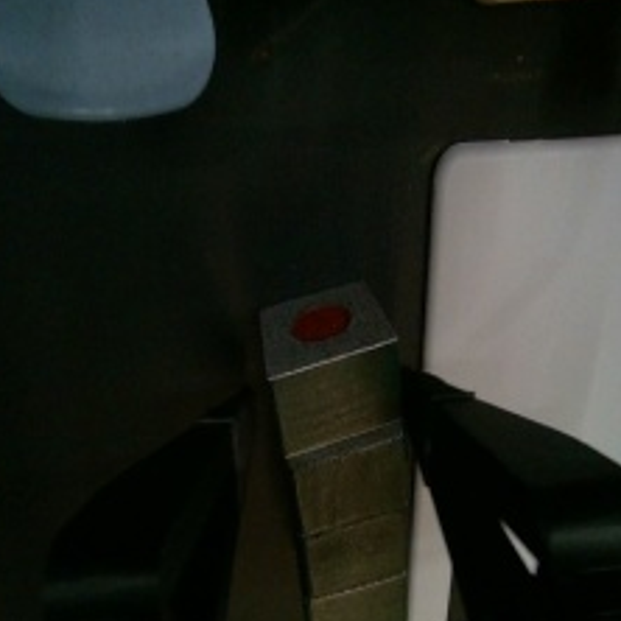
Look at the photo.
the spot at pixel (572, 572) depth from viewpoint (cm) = 6.9
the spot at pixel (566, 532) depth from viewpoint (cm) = 7.0
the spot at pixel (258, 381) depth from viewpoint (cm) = 15.2
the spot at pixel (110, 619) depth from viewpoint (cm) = 6.9
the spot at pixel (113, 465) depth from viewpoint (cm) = 15.7
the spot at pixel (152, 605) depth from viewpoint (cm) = 6.8
